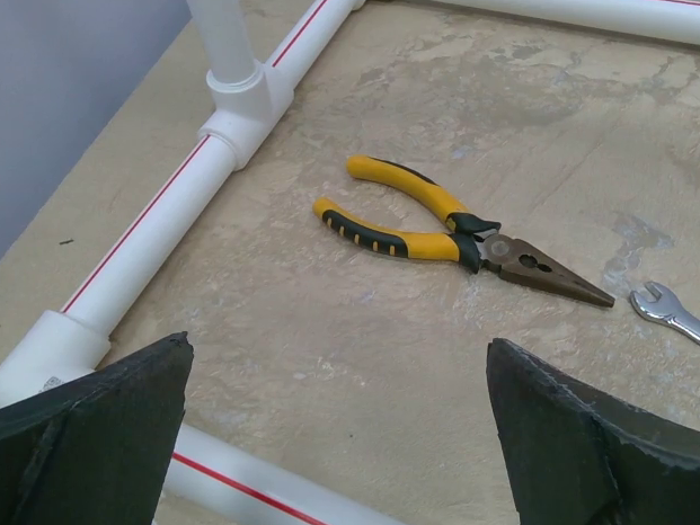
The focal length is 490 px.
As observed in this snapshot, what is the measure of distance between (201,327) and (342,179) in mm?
119

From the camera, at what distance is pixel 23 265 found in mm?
284

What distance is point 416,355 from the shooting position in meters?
0.23

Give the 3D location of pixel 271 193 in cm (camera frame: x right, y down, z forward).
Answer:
(-4.7, -4.2, 29.5)

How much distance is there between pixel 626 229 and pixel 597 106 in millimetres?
101

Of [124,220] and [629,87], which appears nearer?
[124,220]

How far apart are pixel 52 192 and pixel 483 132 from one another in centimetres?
29.9

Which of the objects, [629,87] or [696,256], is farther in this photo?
[629,87]

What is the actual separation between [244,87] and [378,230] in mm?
118

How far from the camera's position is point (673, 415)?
0.20m

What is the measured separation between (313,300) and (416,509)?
10.9cm

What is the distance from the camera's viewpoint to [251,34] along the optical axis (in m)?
0.39

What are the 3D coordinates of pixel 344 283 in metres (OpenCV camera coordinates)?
(-0.003, 0.011, 0.255)

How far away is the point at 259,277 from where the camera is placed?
0.26 metres

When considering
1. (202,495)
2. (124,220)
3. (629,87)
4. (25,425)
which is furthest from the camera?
(629,87)

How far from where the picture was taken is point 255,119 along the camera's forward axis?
0.985ft

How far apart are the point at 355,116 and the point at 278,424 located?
0.20m

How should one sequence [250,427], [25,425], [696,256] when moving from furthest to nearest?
1. [696,256]
2. [250,427]
3. [25,425]

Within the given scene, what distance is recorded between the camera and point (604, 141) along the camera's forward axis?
11.59 inches

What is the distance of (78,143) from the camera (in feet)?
1.17

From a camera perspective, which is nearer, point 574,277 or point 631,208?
point 574,277

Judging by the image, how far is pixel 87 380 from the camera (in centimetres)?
10.5

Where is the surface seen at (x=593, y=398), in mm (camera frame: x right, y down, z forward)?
(50, 28, 97)
